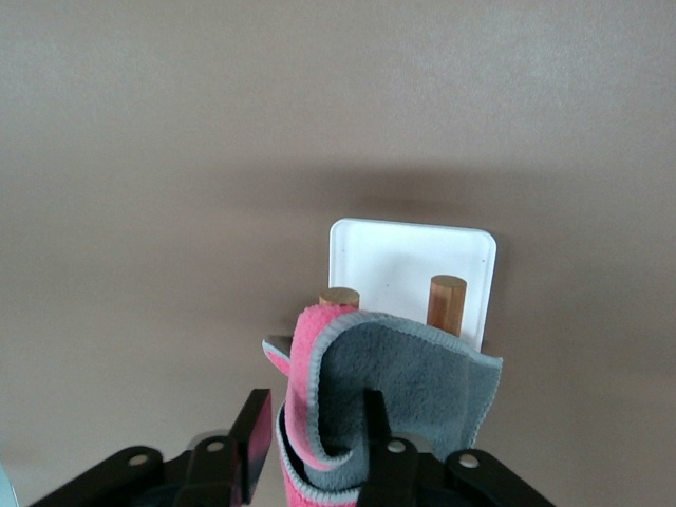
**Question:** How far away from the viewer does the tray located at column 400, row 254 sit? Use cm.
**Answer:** The camera is 26.9cm from the tray located at column 400, row 254.

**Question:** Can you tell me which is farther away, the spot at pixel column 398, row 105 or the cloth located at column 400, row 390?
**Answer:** I think the spot at pixel column 398, row 105.

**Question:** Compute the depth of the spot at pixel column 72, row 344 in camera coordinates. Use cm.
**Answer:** 37.1cm, roughly.

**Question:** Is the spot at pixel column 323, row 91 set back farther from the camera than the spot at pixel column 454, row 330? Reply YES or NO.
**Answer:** YES.

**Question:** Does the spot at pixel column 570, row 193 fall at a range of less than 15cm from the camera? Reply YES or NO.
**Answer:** NO.

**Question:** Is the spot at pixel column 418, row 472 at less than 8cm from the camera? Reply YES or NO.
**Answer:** NO.

